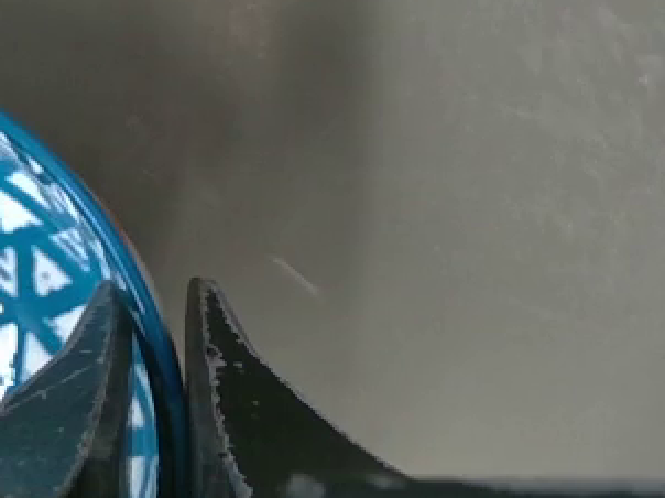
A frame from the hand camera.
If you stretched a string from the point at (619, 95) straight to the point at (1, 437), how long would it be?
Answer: They're about 11.3 centimeters apart.
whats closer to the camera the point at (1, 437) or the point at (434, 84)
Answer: The point at (1, 437) is nearer.
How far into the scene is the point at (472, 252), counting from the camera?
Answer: 16.3 centimeters, roughly.
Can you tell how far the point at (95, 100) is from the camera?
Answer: Close to 15.7 centimeters.
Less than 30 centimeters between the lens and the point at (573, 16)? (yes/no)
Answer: yes
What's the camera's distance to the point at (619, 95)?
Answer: About 14.9 centimeters from the camera.
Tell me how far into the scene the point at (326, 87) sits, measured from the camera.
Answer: Somewhere near 15.3 centimeters.
